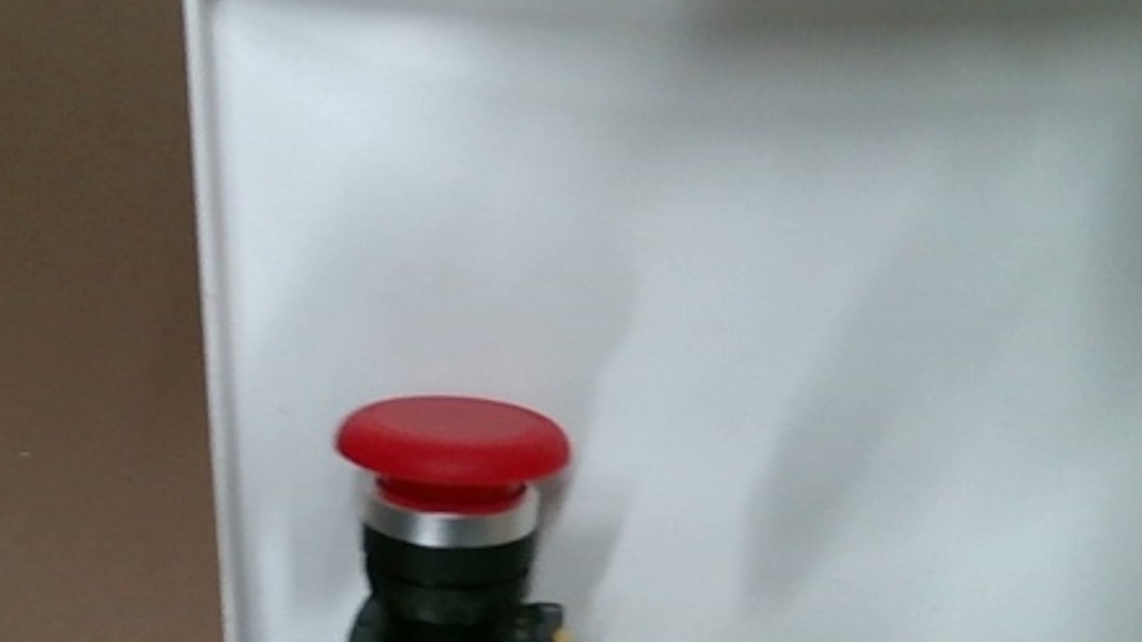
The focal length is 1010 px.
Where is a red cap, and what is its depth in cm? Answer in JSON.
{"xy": [453, 456], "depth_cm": 16.1}
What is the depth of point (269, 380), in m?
0.186
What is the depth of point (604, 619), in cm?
19.7
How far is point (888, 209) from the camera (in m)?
0.179
